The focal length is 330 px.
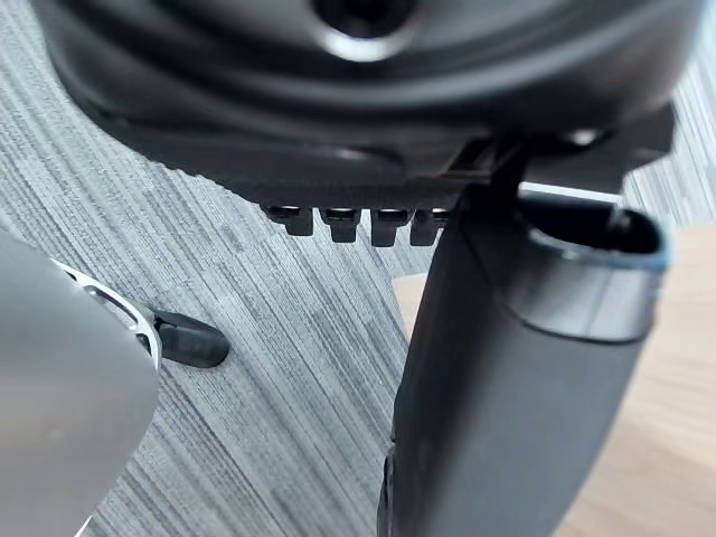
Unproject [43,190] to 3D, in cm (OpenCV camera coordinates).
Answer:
(-45.8, -13.2, 45.8)

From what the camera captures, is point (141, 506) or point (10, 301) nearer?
point (10, 301)

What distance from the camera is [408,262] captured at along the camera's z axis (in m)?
0.676

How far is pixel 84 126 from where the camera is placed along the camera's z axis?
476 millimetres

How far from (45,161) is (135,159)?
0.365 ft

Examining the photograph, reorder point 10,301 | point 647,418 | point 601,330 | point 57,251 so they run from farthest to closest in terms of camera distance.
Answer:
point 57,251, point 647,418, point 10,301, point 601,330

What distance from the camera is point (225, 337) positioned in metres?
0.537

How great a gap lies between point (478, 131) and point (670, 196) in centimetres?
137.2

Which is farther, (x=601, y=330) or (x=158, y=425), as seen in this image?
(x=158, y=425)

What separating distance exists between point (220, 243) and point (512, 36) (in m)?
0.572

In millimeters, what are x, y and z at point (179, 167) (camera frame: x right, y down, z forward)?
(-35, -22, 61)

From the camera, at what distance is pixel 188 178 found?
0.527 meters

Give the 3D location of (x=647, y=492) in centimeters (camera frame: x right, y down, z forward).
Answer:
(24.3, 18.3, 29.1)

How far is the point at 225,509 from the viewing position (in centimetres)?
54.2

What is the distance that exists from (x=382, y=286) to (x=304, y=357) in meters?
0.196

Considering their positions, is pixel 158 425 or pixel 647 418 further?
pixel 158 425

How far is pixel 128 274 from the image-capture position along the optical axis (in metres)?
0.496

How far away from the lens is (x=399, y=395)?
3.38 inches

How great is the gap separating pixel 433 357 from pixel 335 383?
0.581m

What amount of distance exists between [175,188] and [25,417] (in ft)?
1.516

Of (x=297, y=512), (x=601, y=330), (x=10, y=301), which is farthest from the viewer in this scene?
(x=297, y=512)

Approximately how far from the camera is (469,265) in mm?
55

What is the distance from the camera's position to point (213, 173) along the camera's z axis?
0.061 m
